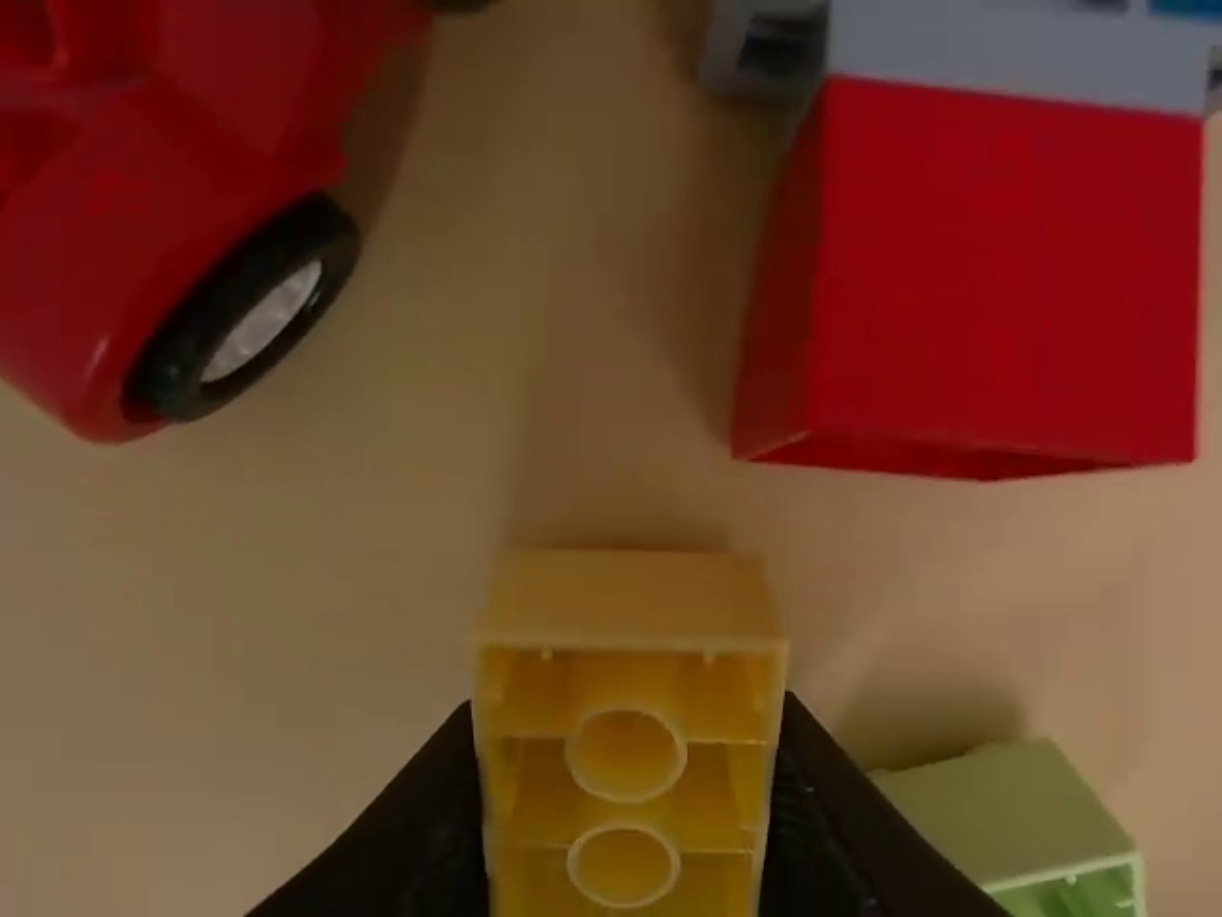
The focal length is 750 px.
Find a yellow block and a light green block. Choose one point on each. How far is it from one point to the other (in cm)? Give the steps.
Yellow block: pixel (631, 602), depth ~ 8.0 cm
Light green block: pixel (1012, 824), depth ~ 8.9 cm
Offset across the image ~ 5.4 cm
Depth offset = 8.9 - 8.0 = 0.9 cm
Straight-line distance = sqrt(offset across the image**2 + depth offset**2) = sqrt(5.4**2 + 0.9**2) = 5.5 cm
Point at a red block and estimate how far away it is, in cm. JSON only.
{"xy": [993, 277], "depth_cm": 6.0}
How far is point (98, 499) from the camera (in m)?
0.097
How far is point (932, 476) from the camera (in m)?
0.091
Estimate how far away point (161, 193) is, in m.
0.061
